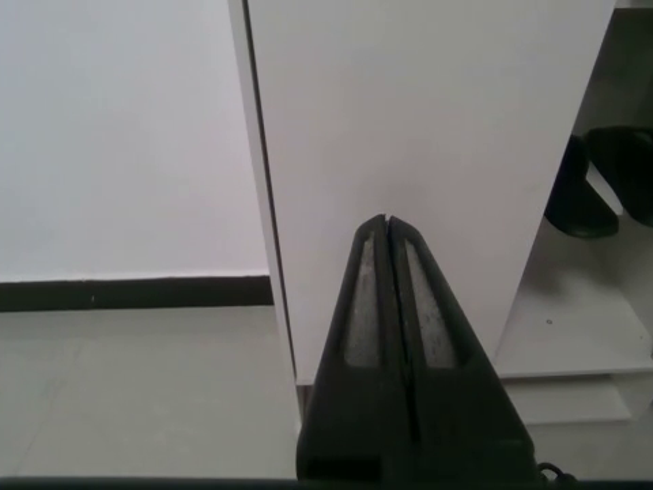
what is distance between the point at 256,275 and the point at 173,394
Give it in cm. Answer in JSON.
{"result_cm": 22.1}
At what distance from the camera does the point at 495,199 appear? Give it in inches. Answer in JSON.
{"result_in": 14.3}
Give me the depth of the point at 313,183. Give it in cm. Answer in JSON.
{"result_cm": 34.4}
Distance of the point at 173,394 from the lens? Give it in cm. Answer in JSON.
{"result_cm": 67.4}
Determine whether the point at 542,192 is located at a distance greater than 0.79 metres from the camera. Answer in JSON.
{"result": false}
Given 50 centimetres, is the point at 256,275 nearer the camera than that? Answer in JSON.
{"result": false}
